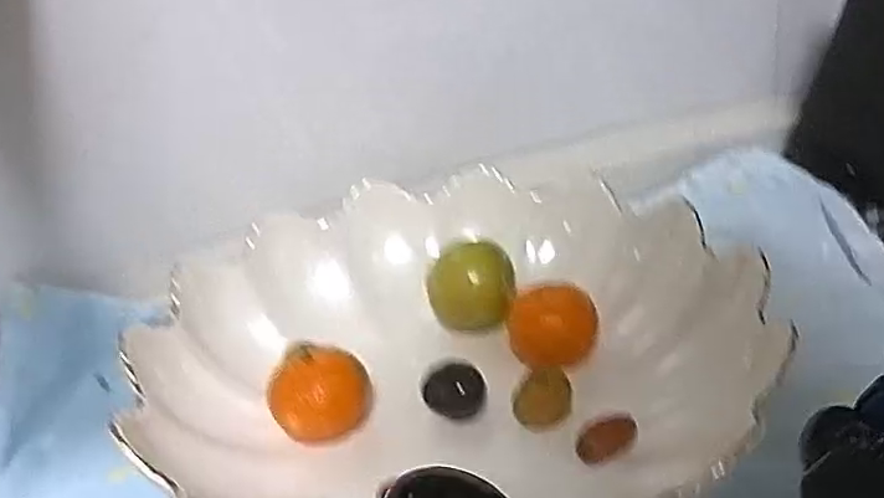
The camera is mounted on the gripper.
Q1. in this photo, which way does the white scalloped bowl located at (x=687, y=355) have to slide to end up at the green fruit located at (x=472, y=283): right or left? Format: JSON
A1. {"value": "left"}

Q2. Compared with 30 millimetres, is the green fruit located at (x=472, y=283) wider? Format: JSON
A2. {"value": true}

